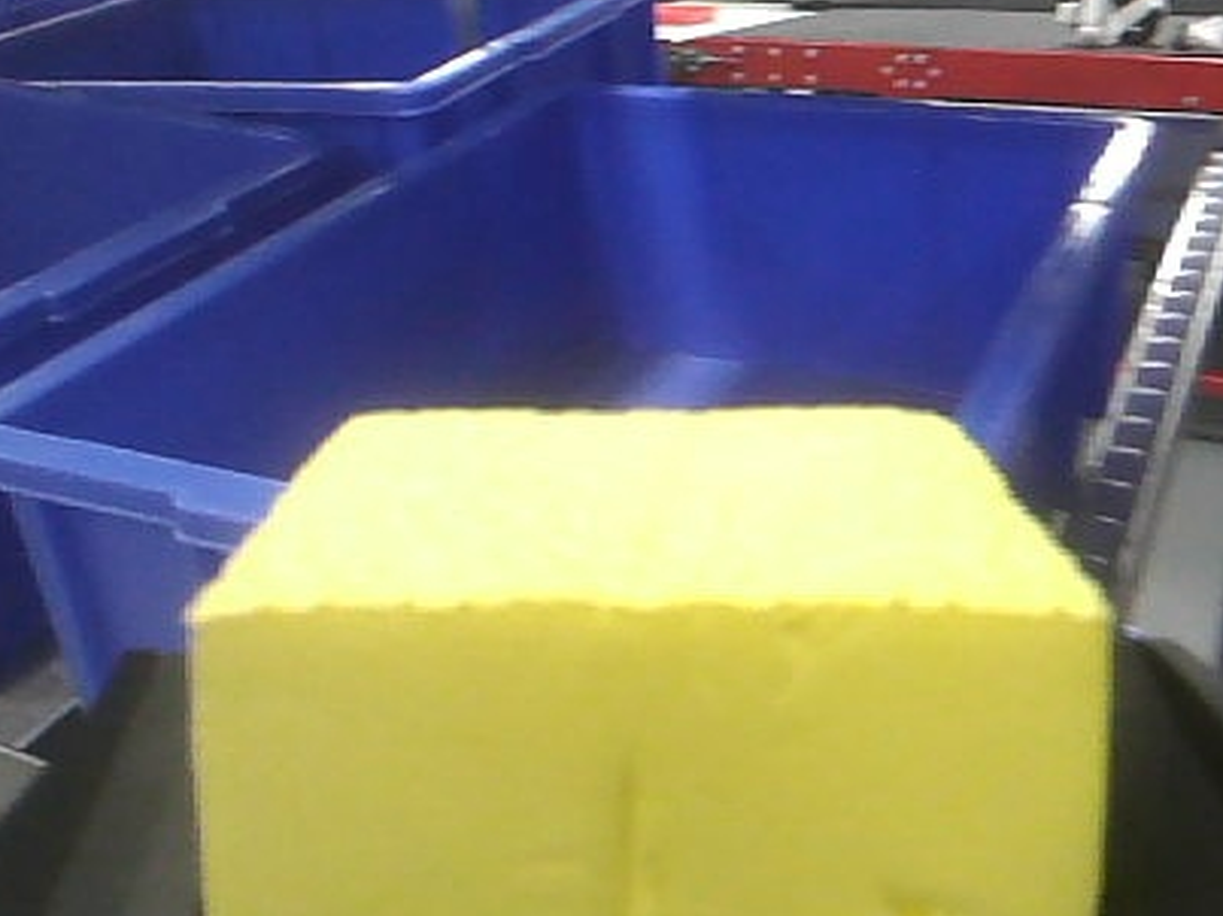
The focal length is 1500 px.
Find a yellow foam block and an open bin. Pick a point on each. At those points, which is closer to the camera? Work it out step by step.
Yellow foam block: pixel (647, 696), depth ≈ 7.8 cm
Open bin: pixel (708, 253), depth ≈ 97.5 cm
Comparison: 7.8 < 97.5
Closer to the camera: yellow foam block
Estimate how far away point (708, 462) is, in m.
0.096
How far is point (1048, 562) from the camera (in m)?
0.085
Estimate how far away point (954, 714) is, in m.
0.080
